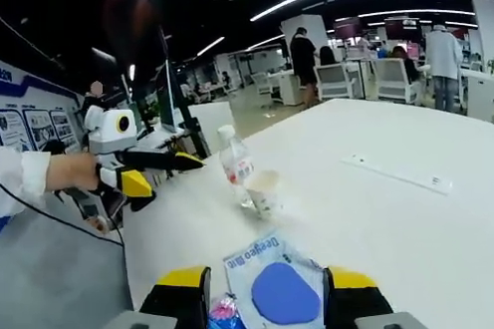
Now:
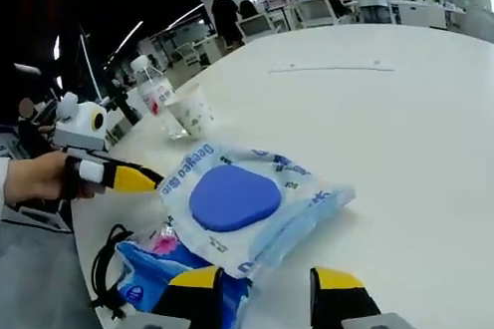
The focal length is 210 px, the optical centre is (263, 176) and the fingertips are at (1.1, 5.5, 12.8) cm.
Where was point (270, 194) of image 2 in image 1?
[313, 305]
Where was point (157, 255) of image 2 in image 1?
[221, 324]
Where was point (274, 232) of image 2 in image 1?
out of view
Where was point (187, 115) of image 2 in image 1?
[262, 202]
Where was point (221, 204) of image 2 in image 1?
[276, 300]
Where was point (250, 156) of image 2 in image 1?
[307, 263]
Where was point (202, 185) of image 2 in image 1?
[264, 276]
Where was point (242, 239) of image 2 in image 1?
out of view
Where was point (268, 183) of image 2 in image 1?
[313, 295]
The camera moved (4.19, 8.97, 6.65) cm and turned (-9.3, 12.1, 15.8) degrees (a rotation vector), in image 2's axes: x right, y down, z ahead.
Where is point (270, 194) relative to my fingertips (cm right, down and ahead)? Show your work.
In image 1: (313, 305)
Lens distortion: too large to triangulate
Depth by eye ≈ 17.9 cm
Right of the camera = (x - centre x) · depth / focal length = (270 - 263) · 17.9 / 210 = 0.6 cm
Down from the camera = (y - centre y) · depth / focal length = (194 - 176) · 17.9 / 210 = 1.5 cm
Offset = (right, down, depth) - fingertips = (0.6, 1.5, 17.9) - (1.1, 5.5, 12.8) = (-0.5, -4.0, 5.1) cm
Between the fingers? no
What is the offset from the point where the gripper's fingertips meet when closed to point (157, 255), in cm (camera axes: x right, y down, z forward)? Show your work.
In image 1: (221, 324)
Lens distortion: too large to triangulate
Depth by eye ≈ 15.9 cm
Right of the camera ≈ -9.3 cm
Down from the camera ≈ 6.9 cm
Offset = (right, down, depth) - fingertips = (-9.3, 6.9, 15.9) - (1.1, 5.5, 12.8) = (-10.4, 1.4, 3.1) cm
Between the fingers? no
